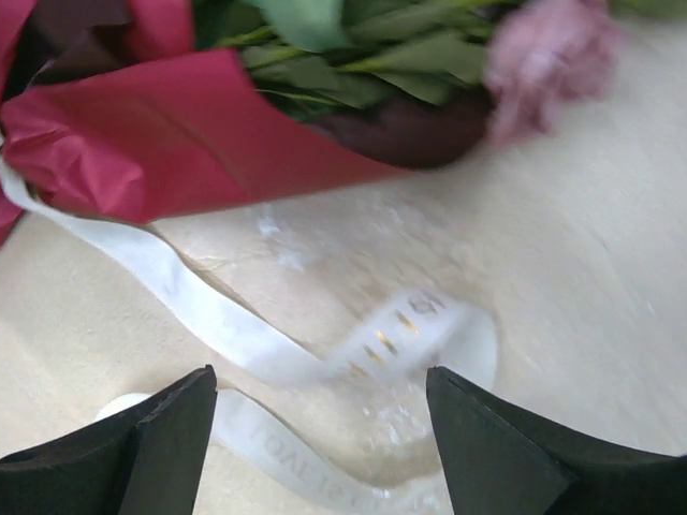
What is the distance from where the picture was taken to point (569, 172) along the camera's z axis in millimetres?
190

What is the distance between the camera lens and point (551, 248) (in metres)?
0.19

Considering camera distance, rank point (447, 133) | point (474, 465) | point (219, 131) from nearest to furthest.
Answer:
point (474, 465) → point (219, 131) → point (447, 133)

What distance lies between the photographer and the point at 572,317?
19.6 cm

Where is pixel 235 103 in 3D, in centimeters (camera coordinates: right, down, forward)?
(-3.2, -4.6, 13.7)

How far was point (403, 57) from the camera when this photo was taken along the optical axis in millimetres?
169

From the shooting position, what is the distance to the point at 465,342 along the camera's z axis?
20.4cm

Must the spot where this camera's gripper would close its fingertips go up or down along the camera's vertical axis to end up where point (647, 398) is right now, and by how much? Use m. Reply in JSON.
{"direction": "down", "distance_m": 0.021}

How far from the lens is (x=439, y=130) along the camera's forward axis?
179mm

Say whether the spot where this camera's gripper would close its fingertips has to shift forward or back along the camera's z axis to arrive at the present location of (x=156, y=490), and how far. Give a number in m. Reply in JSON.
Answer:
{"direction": "back", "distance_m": 0.055}

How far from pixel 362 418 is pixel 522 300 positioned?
3.52 inches

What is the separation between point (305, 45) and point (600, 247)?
13.9cm

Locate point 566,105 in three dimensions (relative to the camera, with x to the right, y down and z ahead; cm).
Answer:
(8.8, -6.0, 18.8)

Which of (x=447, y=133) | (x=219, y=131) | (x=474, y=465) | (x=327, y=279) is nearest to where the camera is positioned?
(x=474, y=465)

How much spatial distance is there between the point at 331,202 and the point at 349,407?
3.75 inches

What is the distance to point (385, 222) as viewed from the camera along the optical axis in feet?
0.67

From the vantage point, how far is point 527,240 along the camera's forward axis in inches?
7.70

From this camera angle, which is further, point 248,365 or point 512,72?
point 248,365

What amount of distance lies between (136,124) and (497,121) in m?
0.13

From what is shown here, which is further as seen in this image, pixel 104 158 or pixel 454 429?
pixel 104 158

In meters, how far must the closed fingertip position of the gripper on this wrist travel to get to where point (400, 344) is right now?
0.07

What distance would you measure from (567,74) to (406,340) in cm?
12.0

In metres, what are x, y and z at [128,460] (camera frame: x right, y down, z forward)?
(-0.037, 0.035, 0.078)

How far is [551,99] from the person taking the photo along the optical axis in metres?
0.16

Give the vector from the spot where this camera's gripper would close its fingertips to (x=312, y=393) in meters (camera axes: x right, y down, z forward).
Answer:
(-0.007, 0.026, 0.073)

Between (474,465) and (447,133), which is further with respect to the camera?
(447,133)

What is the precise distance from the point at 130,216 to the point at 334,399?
123 millimetres
